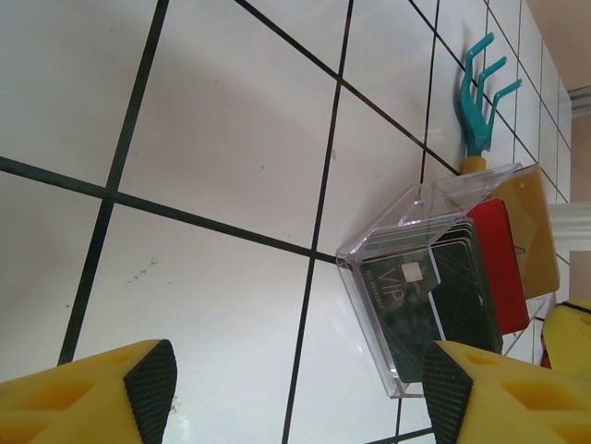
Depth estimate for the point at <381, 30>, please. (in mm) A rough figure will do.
237 mm

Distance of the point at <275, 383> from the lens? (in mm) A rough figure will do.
167 mm

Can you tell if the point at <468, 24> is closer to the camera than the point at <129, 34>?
no

